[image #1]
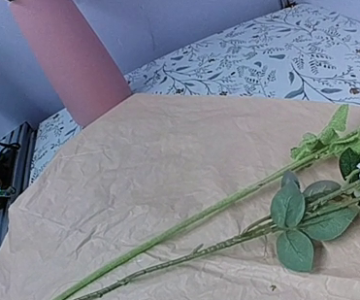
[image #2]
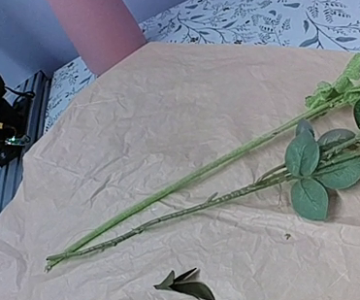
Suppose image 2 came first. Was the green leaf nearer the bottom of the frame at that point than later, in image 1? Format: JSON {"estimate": "no"}
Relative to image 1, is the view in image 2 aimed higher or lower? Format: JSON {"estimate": "lower"}
